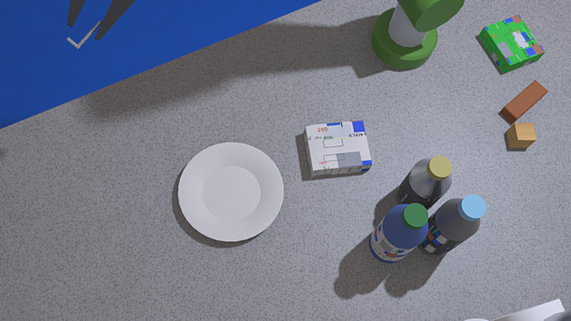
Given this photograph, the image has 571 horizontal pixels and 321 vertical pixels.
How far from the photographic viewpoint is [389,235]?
2.290 feet

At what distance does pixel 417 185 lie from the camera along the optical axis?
74.0cm

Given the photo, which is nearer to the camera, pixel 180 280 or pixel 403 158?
pixel 180 280

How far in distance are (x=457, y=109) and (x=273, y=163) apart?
31.5cm

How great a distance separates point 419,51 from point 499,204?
10.64 inches

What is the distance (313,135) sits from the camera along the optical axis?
0.827 metres

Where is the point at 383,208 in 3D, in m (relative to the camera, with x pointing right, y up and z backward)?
(0.146, -0.071, -0.818)

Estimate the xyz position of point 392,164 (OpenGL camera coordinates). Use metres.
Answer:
(0.164, -0.006, -0.847)

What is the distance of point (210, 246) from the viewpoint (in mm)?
779

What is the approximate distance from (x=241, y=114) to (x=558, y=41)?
56.5 centimetres

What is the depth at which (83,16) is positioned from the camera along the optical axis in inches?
64.39

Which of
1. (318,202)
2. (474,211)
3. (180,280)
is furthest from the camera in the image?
(318,202)

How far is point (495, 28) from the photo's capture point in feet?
3.037

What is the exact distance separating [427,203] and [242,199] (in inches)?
10.35

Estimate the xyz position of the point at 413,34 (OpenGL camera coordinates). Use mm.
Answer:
(198, 196, -858)

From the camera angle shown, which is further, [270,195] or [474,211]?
[270,195]

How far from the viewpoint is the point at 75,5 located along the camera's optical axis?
553 millimetres

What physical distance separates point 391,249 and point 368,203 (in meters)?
0.110

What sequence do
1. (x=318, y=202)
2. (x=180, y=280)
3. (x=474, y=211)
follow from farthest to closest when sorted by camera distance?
(x=318, y=202) → (x=180, y=280) → (x=474, y=211)

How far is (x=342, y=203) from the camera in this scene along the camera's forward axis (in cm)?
81.7

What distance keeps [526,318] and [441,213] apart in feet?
0.591

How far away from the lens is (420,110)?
887 millimetres
